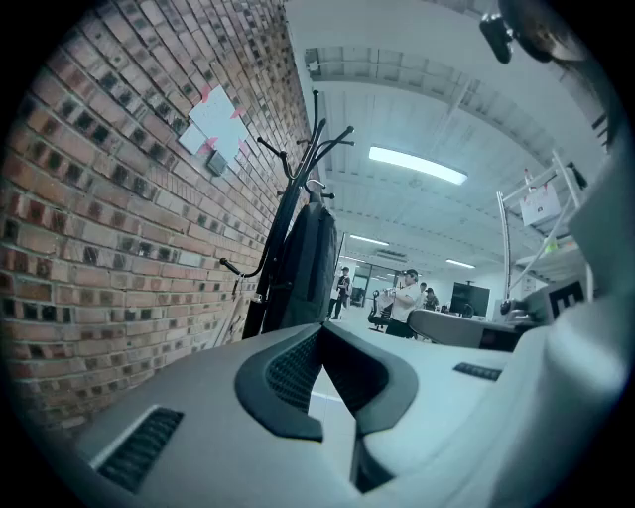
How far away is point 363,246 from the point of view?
3678 millimetres

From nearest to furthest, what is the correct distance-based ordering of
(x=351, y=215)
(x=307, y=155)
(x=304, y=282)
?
(x=304, y=282) → (x=307, y=155) → (x=351, y=215)

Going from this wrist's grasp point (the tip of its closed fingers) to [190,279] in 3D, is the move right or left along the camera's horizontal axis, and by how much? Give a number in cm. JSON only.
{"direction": "left", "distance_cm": 56.6}

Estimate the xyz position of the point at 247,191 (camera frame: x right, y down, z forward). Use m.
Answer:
(-0.397, -0.341, 0.758)

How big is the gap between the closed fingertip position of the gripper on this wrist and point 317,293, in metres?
0.22

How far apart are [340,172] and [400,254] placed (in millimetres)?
2388

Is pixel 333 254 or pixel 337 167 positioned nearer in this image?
pixel 333 254

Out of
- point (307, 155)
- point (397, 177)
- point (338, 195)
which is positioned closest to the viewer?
point (307, 155)

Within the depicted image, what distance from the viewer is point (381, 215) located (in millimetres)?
3249

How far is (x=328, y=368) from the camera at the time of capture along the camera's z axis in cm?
9.2

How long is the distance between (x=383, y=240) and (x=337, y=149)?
7.484 ft

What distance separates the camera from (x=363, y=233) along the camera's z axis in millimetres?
3483

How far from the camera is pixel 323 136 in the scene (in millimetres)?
1621

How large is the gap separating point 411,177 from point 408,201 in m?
0.65

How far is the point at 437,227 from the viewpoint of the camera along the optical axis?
9.532 feet

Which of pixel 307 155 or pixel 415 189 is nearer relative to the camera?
pixel 307 155

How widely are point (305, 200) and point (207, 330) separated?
5.041 feet

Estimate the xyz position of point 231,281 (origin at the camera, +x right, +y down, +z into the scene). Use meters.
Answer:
(-0.521, 0.172, 0.818)

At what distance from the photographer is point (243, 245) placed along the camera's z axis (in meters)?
0.86

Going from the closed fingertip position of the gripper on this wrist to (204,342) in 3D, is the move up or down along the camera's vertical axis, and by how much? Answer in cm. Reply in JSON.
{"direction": "down", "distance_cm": 45.4}

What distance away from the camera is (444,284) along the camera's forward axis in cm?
304.5

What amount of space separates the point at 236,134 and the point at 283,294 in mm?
746

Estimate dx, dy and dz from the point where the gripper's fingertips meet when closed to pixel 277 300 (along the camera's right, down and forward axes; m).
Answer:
(-0.108, 0.061, 0.236)

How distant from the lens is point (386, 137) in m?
1.45

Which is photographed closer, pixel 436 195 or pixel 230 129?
pixel 230 129

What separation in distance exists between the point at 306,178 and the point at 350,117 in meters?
1.61

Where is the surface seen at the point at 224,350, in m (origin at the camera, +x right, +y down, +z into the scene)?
(-0.050, 0.052, 0.063)
